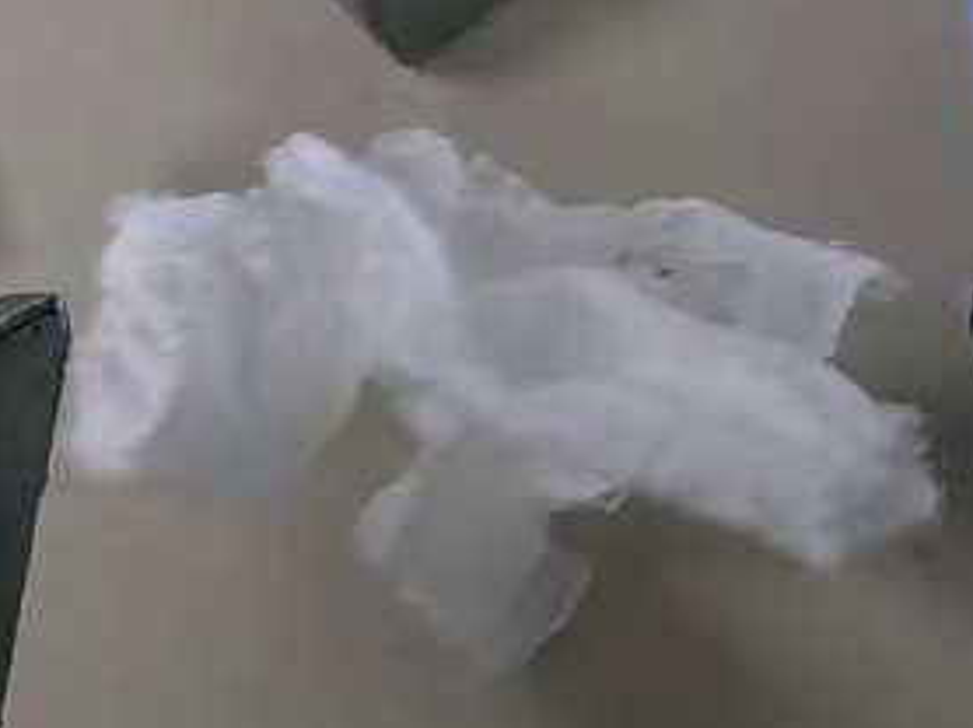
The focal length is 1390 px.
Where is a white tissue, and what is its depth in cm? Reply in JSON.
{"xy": [635, 337], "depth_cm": 12.5}
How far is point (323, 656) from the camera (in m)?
0.13
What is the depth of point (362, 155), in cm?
15.8
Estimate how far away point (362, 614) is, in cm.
12.8
